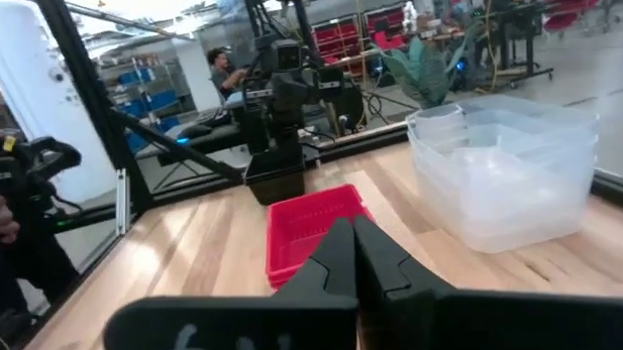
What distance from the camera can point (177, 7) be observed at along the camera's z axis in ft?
12.28

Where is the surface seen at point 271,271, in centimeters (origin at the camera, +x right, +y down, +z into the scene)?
(-3.7, 8.9, 30.3)

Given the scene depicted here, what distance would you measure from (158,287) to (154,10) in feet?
13.59

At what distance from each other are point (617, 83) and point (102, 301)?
4.24 meters

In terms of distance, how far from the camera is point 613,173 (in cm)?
39.4

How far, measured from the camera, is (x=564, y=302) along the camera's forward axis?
0.114ft

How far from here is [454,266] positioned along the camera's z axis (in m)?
0.35

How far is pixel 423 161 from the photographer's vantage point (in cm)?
45.3

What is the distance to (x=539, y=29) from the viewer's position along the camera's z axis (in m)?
3.53

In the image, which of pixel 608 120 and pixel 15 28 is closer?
pixel 608 120

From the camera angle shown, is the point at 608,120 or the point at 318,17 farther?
the point at 318,17

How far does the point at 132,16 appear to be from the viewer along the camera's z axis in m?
3.71

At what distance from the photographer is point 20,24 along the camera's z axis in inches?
121.59

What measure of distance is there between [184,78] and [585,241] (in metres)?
4.28

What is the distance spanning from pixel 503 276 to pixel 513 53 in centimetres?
406.3

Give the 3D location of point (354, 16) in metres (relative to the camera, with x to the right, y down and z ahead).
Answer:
(0.452, -1.649, 3.414)

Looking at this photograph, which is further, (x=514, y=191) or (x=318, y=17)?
(x=318, y=17)

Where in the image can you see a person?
(222, 66)
